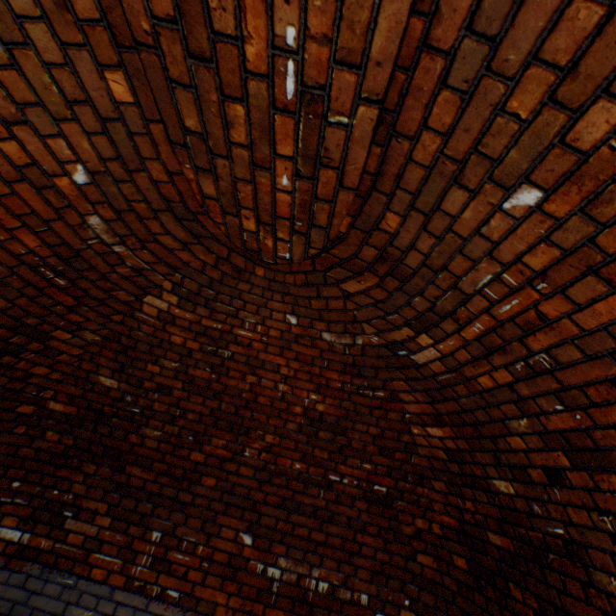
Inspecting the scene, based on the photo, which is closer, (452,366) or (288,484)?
(452,366)

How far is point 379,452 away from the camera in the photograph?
2873 mm

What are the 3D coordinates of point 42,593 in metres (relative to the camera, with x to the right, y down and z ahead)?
(-2.27, 2.44, 2.63)

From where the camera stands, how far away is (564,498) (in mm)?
1595

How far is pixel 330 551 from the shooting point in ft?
9.41

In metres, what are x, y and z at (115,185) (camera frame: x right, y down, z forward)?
(-1.01, -0.65, 1.63)

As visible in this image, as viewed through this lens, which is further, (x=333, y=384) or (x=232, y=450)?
(x=232, y=450)

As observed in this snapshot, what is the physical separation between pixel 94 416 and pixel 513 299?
141 inches

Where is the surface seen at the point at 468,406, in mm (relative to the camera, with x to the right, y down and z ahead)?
(1061, 653, 2039)

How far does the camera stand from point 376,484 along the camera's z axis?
9.58 feet

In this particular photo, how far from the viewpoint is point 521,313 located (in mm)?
1345

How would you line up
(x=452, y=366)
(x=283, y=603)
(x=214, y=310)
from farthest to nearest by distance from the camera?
(x=283, y=603) → (x=214, y=310) → (x=452, y=366)

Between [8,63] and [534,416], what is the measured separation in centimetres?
271

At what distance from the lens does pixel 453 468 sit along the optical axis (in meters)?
2.46

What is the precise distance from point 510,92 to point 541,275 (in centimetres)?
66

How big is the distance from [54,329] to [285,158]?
2.46 meters

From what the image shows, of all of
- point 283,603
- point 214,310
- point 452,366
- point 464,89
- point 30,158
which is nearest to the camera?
point 464,89

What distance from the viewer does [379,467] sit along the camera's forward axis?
2.90 m

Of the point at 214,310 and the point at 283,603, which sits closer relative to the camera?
the point at 214,310

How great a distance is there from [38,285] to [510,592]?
12.6 feet

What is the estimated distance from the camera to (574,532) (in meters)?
1.58

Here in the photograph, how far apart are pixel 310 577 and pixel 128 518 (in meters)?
1.76

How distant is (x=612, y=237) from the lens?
0.94 meters
